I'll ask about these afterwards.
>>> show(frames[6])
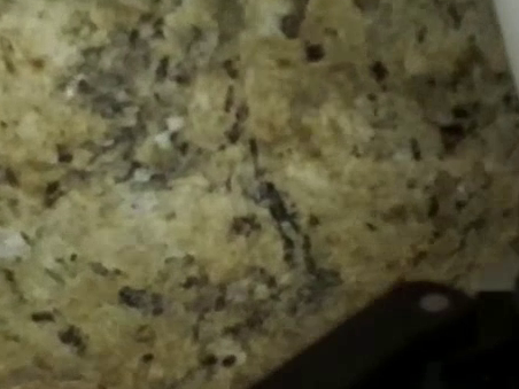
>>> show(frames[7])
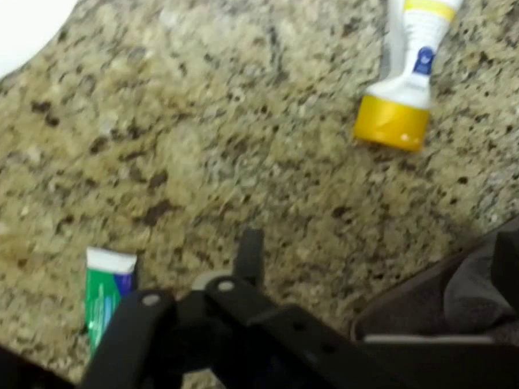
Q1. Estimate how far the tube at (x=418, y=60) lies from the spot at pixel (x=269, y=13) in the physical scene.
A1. Around 95 mm.

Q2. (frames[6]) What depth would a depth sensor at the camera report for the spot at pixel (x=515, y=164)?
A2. Around 209 mm.

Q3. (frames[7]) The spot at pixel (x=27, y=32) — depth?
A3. Around 276 mm.

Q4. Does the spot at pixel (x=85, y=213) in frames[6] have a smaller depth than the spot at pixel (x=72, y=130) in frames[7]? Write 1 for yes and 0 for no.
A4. 1

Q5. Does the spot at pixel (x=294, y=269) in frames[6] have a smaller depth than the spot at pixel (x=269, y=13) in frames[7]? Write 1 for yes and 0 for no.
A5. 1

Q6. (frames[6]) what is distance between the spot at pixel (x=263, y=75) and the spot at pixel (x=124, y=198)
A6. Around 45 mm.

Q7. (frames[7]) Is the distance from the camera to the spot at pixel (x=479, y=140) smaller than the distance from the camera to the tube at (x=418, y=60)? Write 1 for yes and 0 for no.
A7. 0

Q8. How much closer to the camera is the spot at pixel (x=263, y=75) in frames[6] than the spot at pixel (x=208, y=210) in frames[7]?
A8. 114 mm.

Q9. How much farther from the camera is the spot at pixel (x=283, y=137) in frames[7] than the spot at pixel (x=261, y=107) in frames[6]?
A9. 86 mm.

